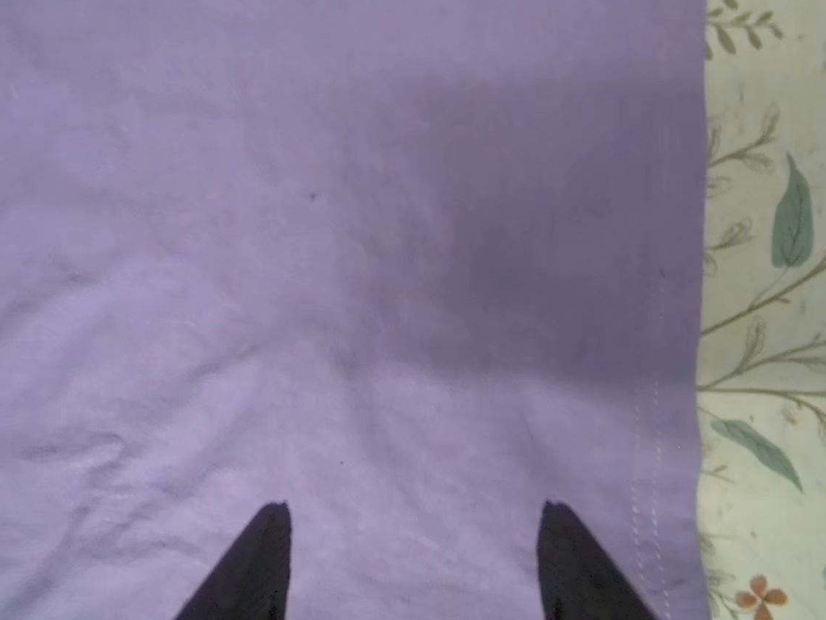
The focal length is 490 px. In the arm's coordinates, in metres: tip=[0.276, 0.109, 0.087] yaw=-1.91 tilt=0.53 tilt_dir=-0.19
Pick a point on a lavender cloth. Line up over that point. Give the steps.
Lavender cloth: at (230, 137)
Going straight down, the gripper lands at: (431, 420)
Gap right in the picture ≈ -0.072 m
Gap up in the picture ≈ 0.092 m
Picture right, in the arm's axes = (cos(yaw), sin(yaw)) = (cos(-1.91), sin(-1.91)) = (-0.333, -0.943)
Picture up, in the arm's axes = (-sin(yaw), cos(yaw)) = (0.943, -0.333)
Move = gap right * picture right + gap up * picture up = -0.072 * (-0.333, -0.943) + 0.092 * (0.943, -0.333) = (0.111, 0.037) m
Target = tip + move = (0.276, 0.109) + (0.111, 0.037) = (0.387, 0.146) m
Distance to move = sqrt(0.111^2 + 0.037^2) = 0.117 m
Lined up already (within 0.02 m)? 0.117 >= 0.02, so no
